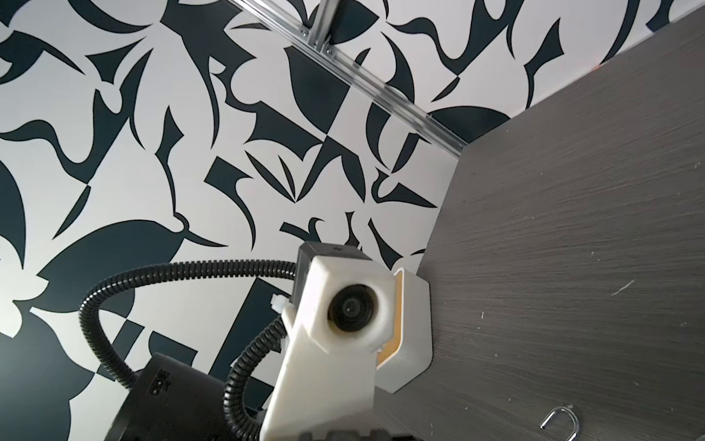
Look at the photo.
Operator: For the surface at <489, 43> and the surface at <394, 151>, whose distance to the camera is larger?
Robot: surface at <394, 151>
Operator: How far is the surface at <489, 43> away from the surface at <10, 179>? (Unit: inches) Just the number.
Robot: 33.3
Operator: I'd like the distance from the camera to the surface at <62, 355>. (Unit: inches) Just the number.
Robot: 23.2
